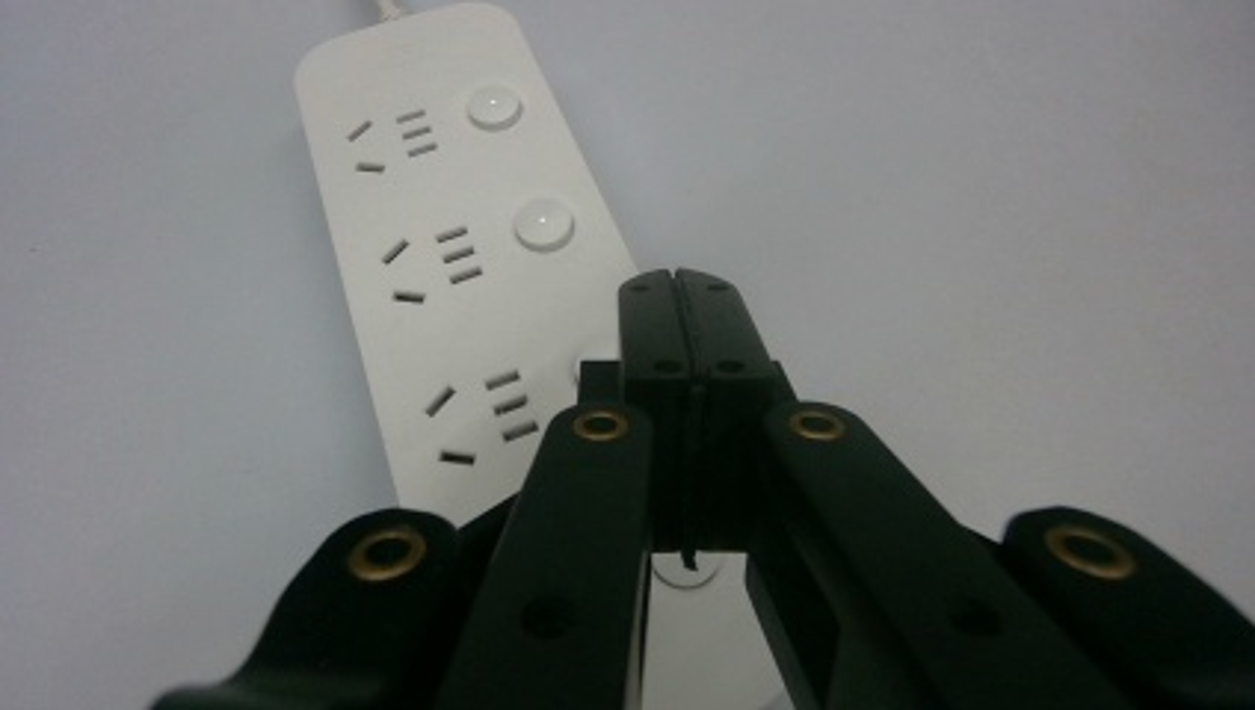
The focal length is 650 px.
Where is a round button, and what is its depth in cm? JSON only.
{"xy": [543, 220], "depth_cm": 16.1}
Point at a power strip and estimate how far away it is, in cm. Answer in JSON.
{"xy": [480, 255], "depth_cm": 15.8}
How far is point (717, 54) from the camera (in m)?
0.229
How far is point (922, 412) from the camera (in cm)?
17.2
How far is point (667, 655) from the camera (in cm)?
12.2
